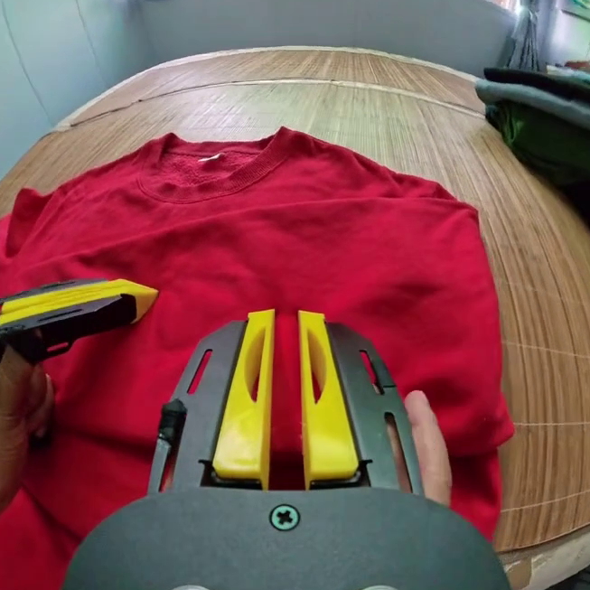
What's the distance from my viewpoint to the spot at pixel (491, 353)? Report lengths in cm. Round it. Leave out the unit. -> 12
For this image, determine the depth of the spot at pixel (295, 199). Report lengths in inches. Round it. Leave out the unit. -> 9
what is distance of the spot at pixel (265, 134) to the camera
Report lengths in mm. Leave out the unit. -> 325
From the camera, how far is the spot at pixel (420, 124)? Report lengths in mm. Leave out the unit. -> 356
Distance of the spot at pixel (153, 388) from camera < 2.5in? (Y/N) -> N
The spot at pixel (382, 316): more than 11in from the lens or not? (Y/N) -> N
